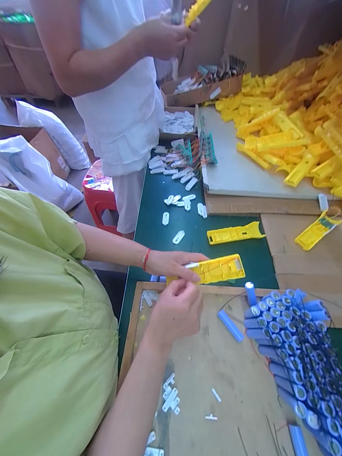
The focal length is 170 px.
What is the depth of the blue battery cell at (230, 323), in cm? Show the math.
Endpoints: (219, 311), (242, 341)
Physical span ≈ 8.2 cm
Apparent span = sqrt((242 - 219)^2 + (341 - 311)^2) = 38 px
Depth = focal length * physical span / apparent span = 170 * 8.2 / 38 = 36.7 cm
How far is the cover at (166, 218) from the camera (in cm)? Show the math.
Endpoints: (166, 211), (165, 226)
Physical span ≈ 4.6 cm
Apparent span = sqrt((166 - 165)^2 + (226 - 211)^2) = 15 px
Depth = focal length * physical span / apparent span = 170 * 4.6 / 15 = 52.1 cm
